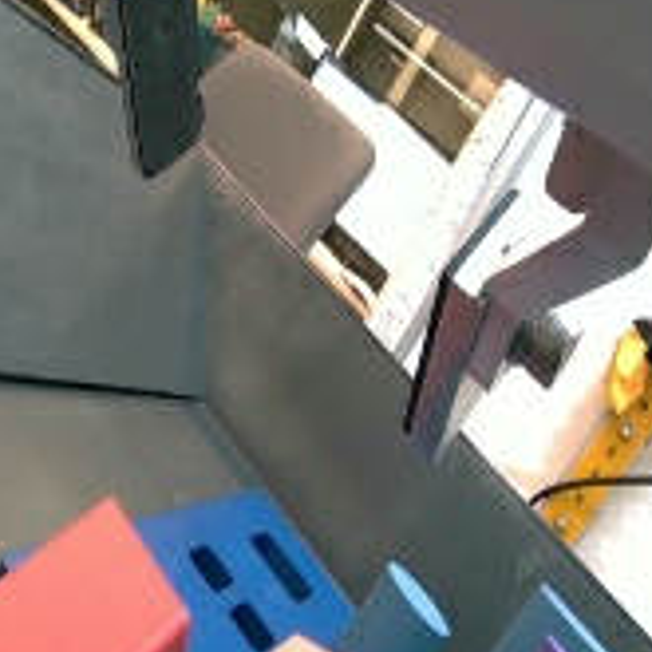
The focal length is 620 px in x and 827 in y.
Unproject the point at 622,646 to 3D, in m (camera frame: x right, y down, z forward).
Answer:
(0.226, 0.185, 0.486)

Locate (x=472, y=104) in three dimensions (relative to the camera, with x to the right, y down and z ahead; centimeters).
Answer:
(98.7, -113.1, 444.2)

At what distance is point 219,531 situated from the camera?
0.357 m

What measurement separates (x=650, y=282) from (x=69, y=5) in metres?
3.050

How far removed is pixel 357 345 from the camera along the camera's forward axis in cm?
59.1

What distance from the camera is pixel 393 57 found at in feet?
15.495

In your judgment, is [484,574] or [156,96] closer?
[156,96]

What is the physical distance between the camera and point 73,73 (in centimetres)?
49.1

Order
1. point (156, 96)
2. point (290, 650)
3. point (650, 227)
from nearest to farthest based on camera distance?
point (650, 227)
point (156, 96)
point (290, 650)

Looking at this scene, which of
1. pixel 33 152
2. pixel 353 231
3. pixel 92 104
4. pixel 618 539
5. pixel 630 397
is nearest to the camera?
pixel 33 152

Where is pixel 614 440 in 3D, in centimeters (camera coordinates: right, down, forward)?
(25.0, 7.6, 56.3)

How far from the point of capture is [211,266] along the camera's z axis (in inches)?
25.33

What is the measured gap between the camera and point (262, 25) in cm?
496.3

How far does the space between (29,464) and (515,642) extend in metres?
0.289

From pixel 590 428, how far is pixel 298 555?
1.092ft

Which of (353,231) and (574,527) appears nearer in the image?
(574,527)

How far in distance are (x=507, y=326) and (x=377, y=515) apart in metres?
0.461

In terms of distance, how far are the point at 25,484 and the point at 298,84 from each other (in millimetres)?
941

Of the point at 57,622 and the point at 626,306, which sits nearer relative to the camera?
the point at 57,622

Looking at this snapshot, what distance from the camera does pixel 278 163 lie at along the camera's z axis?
107.9cm

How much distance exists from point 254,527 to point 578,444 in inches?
13.91

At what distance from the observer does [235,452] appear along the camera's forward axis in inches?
23.03

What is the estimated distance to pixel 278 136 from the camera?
111.4cm
